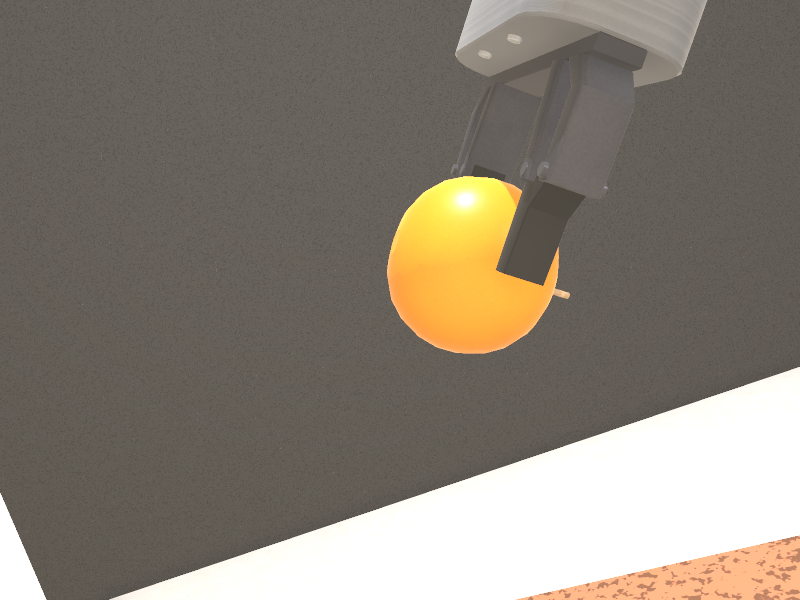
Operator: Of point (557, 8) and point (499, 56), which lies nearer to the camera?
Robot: point (557, 8)
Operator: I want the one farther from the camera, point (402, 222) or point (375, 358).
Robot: point (375, 358)
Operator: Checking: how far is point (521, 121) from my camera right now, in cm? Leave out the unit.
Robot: 30.0
